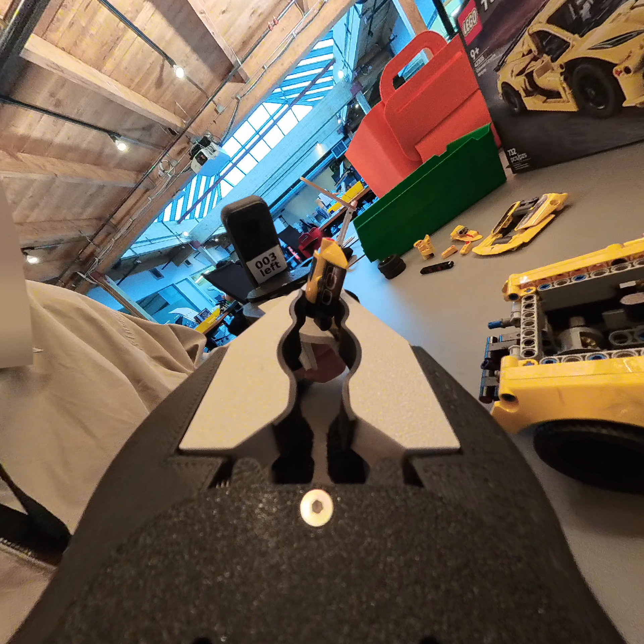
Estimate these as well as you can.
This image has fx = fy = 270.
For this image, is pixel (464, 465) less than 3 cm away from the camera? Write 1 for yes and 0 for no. 0
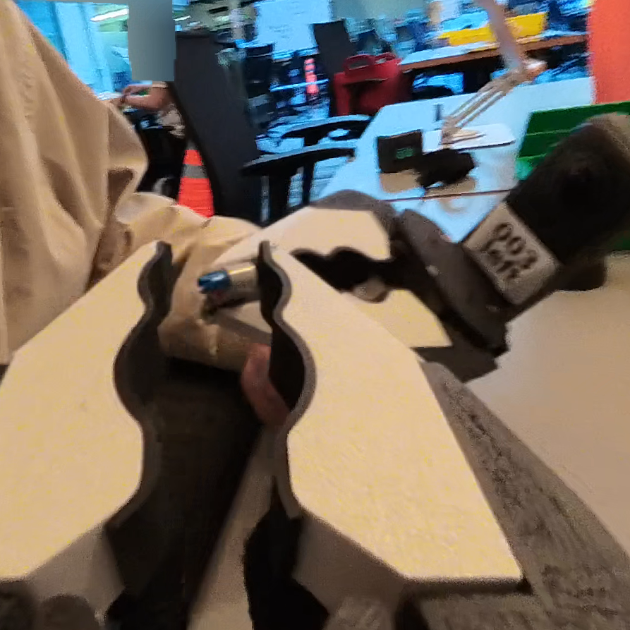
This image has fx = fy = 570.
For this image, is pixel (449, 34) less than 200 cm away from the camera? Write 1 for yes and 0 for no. 0
